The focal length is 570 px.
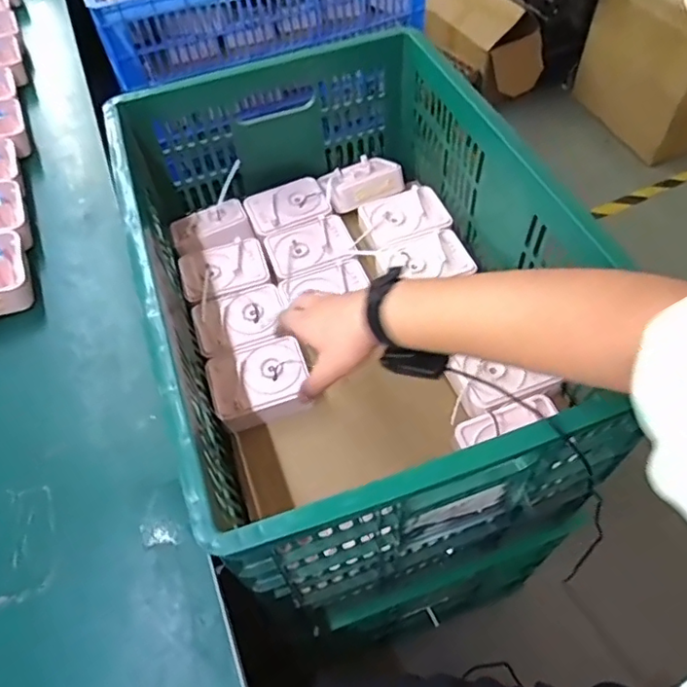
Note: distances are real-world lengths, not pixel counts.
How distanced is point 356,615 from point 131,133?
2.401ft

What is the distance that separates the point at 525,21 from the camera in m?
1.783

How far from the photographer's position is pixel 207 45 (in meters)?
1.075

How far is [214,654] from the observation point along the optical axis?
0.449m

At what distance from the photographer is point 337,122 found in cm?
91.7

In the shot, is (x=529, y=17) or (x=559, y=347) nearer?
(x=559, y=347)

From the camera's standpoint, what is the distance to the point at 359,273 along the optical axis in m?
0.810

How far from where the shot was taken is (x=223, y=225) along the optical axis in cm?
89.0

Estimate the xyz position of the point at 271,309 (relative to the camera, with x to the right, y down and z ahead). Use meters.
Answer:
(-0.099, -0.047, 0.795)

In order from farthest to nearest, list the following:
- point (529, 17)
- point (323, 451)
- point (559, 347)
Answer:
point (529, 17), point (323, 451), point (559, 347)

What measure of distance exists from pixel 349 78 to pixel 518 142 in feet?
1.095

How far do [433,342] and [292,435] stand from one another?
294 millimetres

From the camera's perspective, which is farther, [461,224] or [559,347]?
[461,224]

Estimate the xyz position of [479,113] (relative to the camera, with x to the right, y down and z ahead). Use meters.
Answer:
(0.170, -0.288, 0.717)

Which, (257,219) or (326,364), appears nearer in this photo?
(326,364)

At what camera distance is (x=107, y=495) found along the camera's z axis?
0.558m

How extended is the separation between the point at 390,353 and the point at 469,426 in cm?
17.6

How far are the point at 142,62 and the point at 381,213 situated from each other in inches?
22.14

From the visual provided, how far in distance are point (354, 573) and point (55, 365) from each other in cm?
41.7

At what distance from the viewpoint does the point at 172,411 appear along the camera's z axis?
516 mm

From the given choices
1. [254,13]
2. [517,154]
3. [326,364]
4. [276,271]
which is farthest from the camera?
[254,13]

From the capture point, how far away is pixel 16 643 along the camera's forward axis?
0.490 metres

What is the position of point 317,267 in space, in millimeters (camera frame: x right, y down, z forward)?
(-37, -111, 830)
